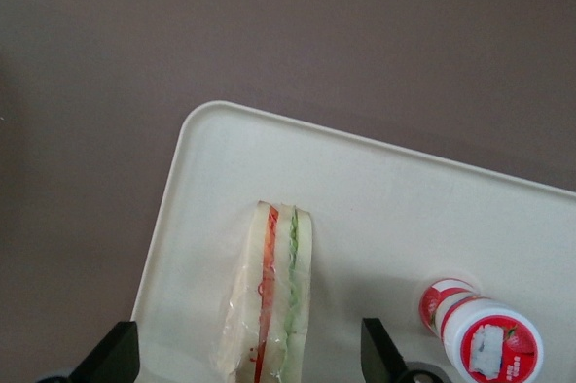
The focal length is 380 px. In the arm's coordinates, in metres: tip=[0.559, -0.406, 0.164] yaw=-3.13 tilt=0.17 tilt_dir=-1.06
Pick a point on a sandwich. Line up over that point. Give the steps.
Sandwich: at (272, 308)
Spot straight below the gripper: (269, 257)
Error right in the picture ≈ 0.005 m
Error up in the picture ≈ -0.028 m
Picture right, in the arm's axes = (cos(yaw), sin(yaw)) = (cos(-3.13), sin(-3.13)) = (-1.000, -0.012)
Picture up, in the arm's axes = (-sin(yaw), cos(yaw)) = (0.012, -1.000)
Move = error right × picture right + error up × picture up = 0.005 × (-1.000, -0.012) + (-0.028) × (0.012, -1.000) = (-0.005, 0.028) m
Target = tip + move = (0.559, -0.406) + (-0.005, 0.028) = (0.554, -0.378) m
Distance to move = √((-0.005)² + 0.028²) = 0.028 m
Lined up before the move (within 0.02 m)? 0.028 ≥ 0.02, so no
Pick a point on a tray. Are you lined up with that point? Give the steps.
Tray: at (379, 191)
Spot straight below the gripper: (269, 257)
Error right in the picture ≈ 0.088 m
Error up in the picture ≈ 0.044 m
Picture right, in the arm's axes = (cos(yaw), sin(yaw)) = (cos(-3.13), sin(-3.13)) = (-1.000, -0.012)
Picture up, in the arm's axes = (-sin(yaw), cos(yaw)) = (0.012, -1.000)
Move = error right × picture right + error up × picture up = 0.088 × (-1.000, -0.012) + 0.044 × (0.012, -1.000) = (-0.087, -0.045) m
Target = tip + move = (0.559, -0.406) + (-0.087, -0.045) = (0.472, -0.451) m
Distance to move = √((-0.087)² + (-0.045)²) = 0.098 m
Lined up (within 0.02 m)? 0.098 ≥ 0.02, so no
